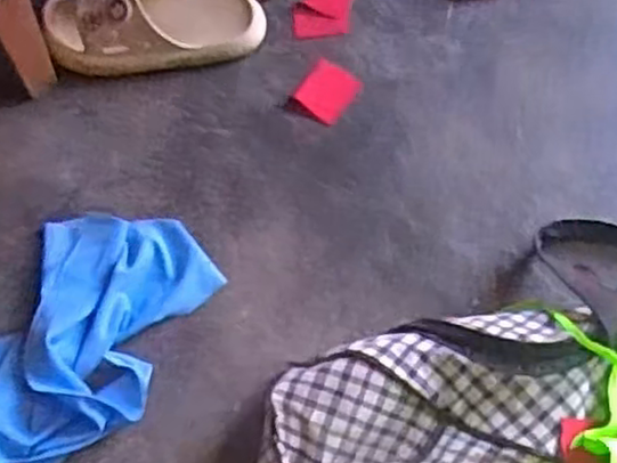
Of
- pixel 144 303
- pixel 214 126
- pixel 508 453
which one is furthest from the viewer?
pixel 214 126

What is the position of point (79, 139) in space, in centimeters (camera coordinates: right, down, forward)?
(-22.4, -9.0, 80.9)

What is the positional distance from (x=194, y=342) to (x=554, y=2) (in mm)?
524

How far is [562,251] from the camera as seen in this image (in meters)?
0.74

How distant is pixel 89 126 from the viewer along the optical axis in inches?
32.18

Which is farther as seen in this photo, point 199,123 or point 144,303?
point 199,123

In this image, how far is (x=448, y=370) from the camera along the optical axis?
66.1 cm

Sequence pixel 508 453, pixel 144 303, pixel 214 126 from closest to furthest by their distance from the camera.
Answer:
pixel 508 453 < pixel 144 303 < pixel 214 126

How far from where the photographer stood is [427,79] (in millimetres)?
837

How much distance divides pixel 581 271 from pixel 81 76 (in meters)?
0.52

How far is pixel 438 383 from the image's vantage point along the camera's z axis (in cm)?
66.2

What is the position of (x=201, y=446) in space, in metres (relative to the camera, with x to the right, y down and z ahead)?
(-0.089, 0.178, 0.690)

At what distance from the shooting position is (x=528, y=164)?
80.7 cm

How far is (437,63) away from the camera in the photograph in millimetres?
845

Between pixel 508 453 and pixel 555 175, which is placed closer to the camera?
pixel 508 453

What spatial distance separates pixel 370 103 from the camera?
827mm

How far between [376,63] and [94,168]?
301 millimetres

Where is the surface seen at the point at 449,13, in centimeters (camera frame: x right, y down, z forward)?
(15.0, -23.1, 87.4)

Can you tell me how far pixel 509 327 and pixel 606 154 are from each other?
0.814 ft

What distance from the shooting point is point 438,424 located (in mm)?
670

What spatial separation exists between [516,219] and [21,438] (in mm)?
477

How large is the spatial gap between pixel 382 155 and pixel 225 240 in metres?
0.17

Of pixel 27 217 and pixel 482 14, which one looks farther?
pixel 482 14
